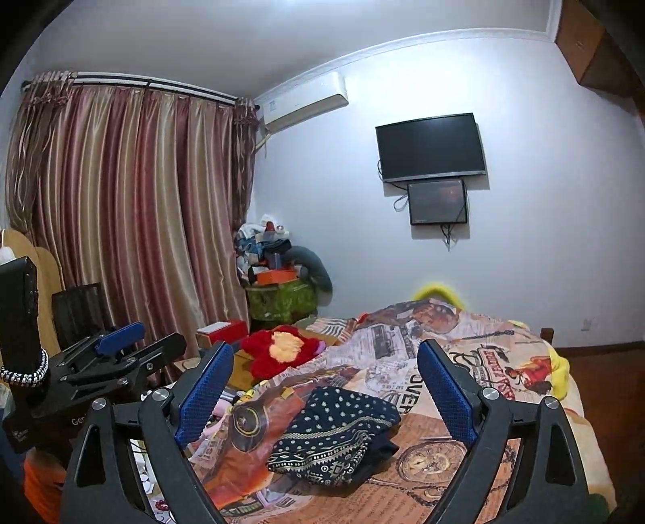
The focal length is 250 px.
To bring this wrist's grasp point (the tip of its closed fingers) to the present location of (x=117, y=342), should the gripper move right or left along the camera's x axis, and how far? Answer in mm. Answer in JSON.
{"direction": "left", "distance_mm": 191}

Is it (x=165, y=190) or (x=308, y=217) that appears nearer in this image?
(x=165, y=190)

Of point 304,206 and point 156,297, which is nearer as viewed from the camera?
point 156,297

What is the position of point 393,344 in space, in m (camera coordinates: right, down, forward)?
(0.241, 0.252, 0.823)

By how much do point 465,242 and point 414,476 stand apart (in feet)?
4.975

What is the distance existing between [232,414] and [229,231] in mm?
1770

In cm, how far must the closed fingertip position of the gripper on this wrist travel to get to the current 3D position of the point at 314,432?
37.6

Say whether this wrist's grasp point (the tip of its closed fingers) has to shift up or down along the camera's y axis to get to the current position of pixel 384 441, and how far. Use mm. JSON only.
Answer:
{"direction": "down", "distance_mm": 244}

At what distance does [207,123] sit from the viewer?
5.945ft

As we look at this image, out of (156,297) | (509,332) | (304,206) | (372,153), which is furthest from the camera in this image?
(304,206)

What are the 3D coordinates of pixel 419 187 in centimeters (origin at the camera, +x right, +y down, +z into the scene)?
(62.9, -56.2, 149.3)

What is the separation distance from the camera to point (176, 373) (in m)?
1.355

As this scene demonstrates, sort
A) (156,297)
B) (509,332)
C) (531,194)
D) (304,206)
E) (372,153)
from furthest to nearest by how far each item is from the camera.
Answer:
(304,206), (372,153), (156,297), (531,194), (509,332)

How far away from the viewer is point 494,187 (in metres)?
1.274

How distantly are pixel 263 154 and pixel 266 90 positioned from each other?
2.395 ft

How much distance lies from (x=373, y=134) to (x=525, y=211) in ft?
4.036

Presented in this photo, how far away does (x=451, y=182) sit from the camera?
54.05 inches

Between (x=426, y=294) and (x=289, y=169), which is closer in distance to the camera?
(x=426, y=294)

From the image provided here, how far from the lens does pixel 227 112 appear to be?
1.975 m

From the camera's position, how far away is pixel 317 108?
1796 millimetres

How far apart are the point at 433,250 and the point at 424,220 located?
0.719 feet

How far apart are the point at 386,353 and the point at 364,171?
1.407m

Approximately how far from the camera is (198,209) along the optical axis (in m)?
1.765

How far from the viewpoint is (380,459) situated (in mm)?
298

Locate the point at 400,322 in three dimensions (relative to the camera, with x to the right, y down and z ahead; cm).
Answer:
(29.4, 19.6, 92.0)

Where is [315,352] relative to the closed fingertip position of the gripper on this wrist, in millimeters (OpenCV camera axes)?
(-35, 258, 742)

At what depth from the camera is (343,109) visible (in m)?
1.729
